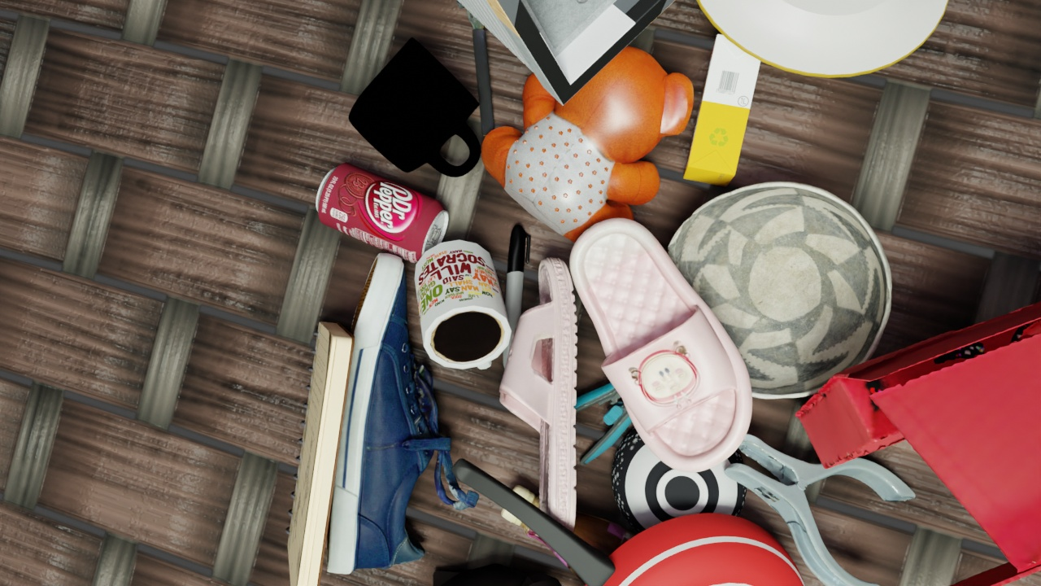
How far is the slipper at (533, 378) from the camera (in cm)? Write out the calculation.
Opposite edges: (545, 258), (545, 512)
Real span across the line of sight ≈ 22.1 cm
Apparent span = 512 − 258 = 254 px
Focal length ≈ 750 px
Depth = focal length × real span / apparent span = 750 × 22.1 / 254 = 65.3 cm
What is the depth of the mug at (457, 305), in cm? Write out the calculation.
Opposite edges: (462, 239), (462, 370)
Real span across the line of sight ≈ 11.7 cm
Apparent span = 370 − 239 = 131 px
Depth = focal length × real span / apparent span = 750 × 11.7 / 131 = 67.0 cm
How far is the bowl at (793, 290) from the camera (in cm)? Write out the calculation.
Opposite edges: (737, 188), (845, 369)
Real span across the line of sight ≈ 17.8 cm
Apparent span = √((845 − 737)² + (369 − 188)²) = 211 px
Depth = focal length × real span / apparent span = 750 × 17.8 / 211 = 63.3 cm
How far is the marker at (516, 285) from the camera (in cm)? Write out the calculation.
Opposite edges: (521, 224), (510, 328)
Real span across the line of sight ≈ 9.9 cm
Apparent span = √((521 − 510)² + (328 − 224)²) = 105 px
Depth = focal length × real span / apparent span = 750 × 9.9 / 105 = 70.7 cm
